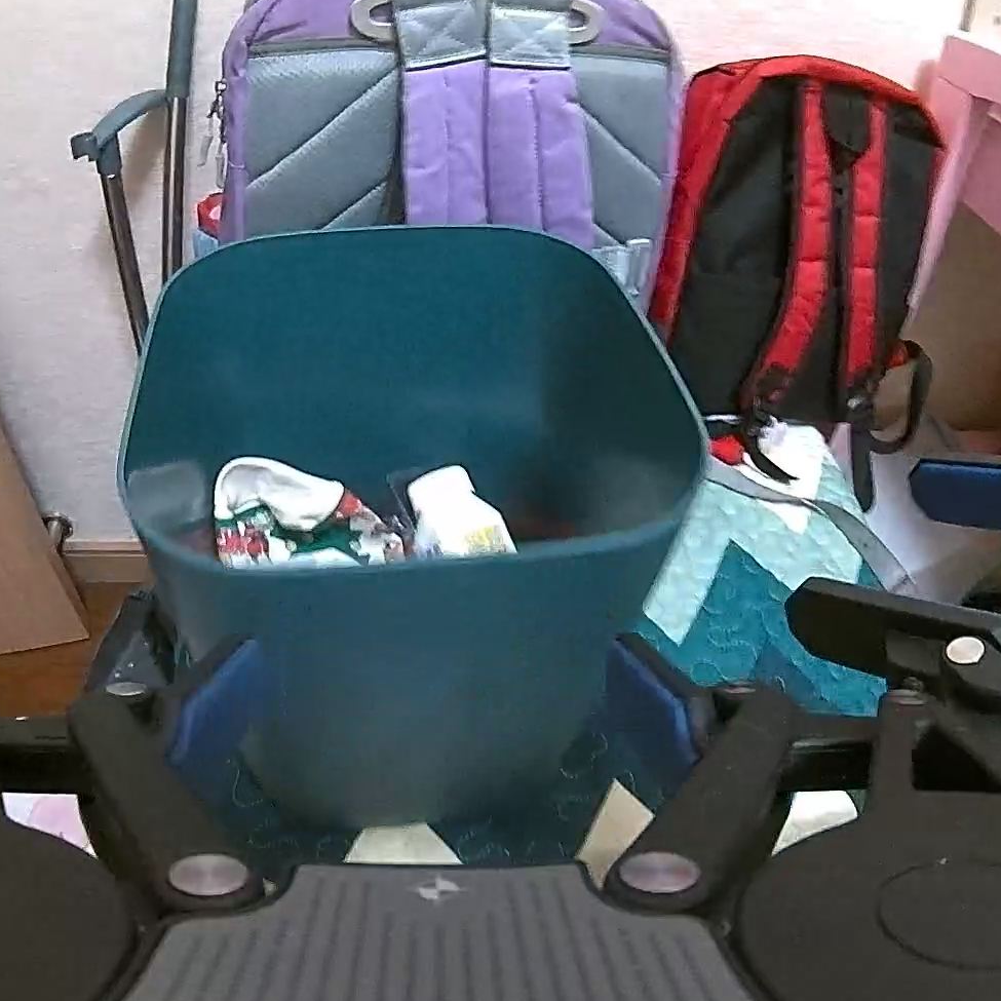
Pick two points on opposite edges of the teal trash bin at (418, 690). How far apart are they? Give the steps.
True span ≈ 31.9 cm
Edges: (282, 235), (561, 752)
Span in the image = √((561 - 282)² + (752 - 235)²) = 587 px
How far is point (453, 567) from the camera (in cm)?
24.2
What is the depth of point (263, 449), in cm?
46.4
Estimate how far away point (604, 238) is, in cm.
52.7
